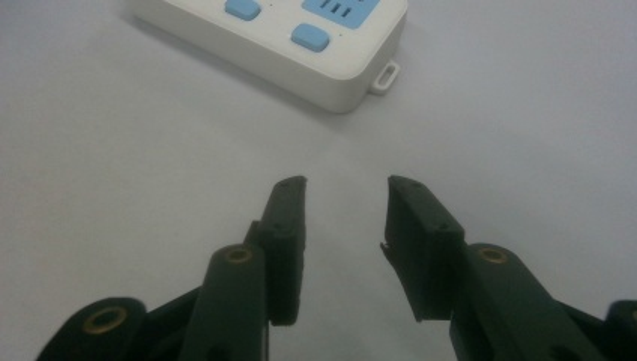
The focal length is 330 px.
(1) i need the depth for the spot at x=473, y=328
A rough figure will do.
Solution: 6 cm.
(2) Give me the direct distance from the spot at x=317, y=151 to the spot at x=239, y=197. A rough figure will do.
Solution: 5 cm.
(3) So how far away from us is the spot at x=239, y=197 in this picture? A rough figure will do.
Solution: 16 cm.
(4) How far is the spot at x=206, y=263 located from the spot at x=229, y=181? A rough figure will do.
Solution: 4 cm.
